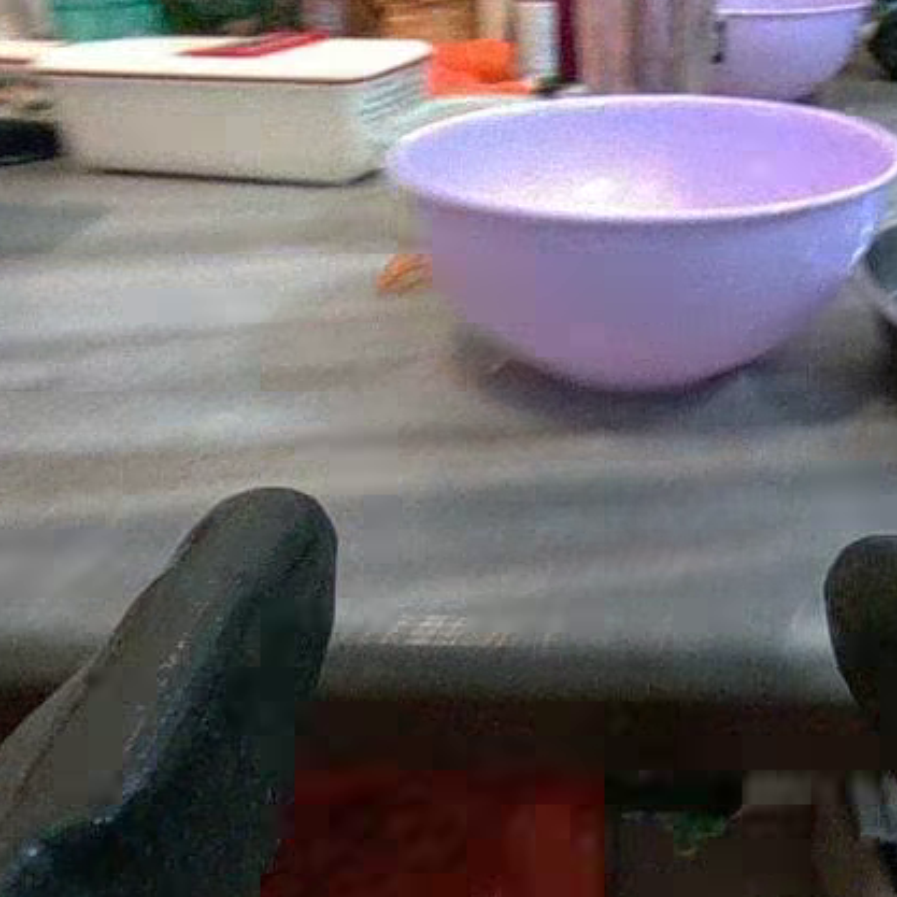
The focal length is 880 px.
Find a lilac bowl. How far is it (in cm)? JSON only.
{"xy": [637, 241], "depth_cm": 19.5}
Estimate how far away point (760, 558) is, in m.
0.199
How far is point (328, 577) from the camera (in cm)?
10.1
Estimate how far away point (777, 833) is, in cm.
93.3
